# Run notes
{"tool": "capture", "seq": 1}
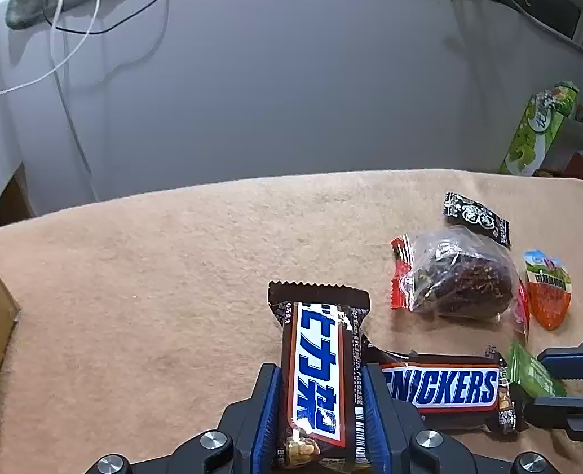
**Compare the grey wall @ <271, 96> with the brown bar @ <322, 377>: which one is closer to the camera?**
The brown bar

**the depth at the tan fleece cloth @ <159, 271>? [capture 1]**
6.3 inches

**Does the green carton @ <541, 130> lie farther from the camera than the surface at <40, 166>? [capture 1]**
Yes

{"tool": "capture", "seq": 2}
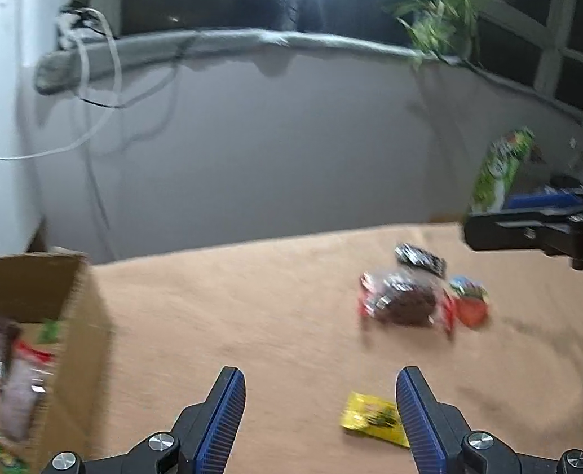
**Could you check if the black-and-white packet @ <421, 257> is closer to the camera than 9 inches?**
No

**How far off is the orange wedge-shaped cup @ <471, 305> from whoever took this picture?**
9.9 inches

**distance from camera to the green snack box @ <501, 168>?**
31.4 inches

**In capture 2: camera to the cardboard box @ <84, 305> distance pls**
7.0 inches

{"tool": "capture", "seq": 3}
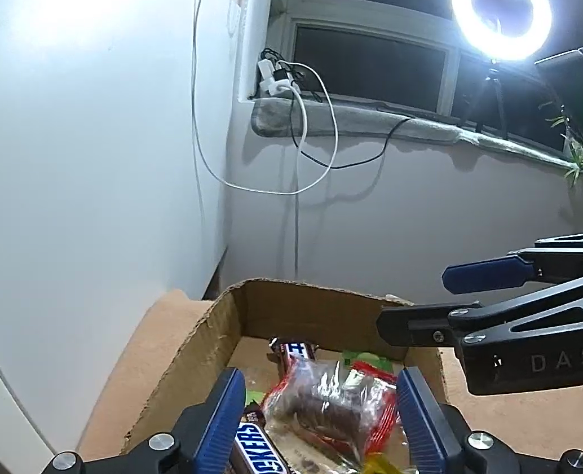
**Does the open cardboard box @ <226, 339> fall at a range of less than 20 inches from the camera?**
Yes

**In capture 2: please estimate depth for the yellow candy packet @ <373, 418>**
6.8 inches

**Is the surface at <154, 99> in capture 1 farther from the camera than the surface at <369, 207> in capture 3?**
No

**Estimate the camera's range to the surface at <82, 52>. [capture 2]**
18.4 inches

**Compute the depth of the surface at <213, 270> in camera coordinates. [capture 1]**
6.4 inches

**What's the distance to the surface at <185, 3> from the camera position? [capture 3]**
12.8 inches

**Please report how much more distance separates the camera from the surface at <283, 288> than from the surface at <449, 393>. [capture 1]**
1.3 inches

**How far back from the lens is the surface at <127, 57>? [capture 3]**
9.6 inches

